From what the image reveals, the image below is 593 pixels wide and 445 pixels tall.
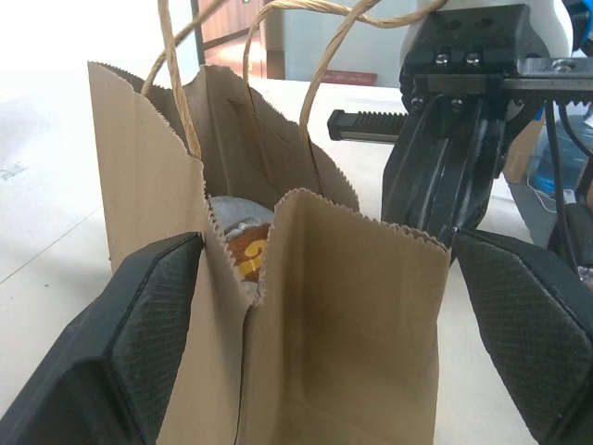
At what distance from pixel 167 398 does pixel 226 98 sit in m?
0.19

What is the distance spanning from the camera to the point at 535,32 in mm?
123

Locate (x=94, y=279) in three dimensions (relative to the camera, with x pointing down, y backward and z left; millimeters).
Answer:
(41, -259, 143)

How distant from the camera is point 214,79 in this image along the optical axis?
8.56 inches

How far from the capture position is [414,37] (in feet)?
0.45

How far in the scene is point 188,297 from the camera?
0.08 metres

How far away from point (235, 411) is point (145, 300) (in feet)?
0.13

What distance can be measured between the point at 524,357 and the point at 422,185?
0.06 metres

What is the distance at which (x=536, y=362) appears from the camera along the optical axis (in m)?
0.07

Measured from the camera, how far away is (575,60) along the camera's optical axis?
0.385 feet

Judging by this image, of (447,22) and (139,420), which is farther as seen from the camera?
(447,22)

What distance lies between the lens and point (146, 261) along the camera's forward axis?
74 mm

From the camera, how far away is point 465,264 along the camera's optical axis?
0.292 feet

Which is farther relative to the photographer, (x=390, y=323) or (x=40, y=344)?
(x=40, y=344)

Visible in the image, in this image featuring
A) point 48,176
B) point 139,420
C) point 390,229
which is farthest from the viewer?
point 48,176

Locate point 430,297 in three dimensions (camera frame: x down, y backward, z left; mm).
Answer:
(19, -93, -34)

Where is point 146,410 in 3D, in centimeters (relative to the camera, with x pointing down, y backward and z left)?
(3.3, -6.4, 2.6)

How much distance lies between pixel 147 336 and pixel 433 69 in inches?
4.79

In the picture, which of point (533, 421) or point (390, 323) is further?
point (390, 323)

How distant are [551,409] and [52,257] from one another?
315 mm

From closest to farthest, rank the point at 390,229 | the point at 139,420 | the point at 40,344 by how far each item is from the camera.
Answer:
the point at 139,420
the point at 390,229
the point at 40,344

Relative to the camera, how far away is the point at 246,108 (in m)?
0.22

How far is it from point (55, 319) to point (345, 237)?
0.22 m
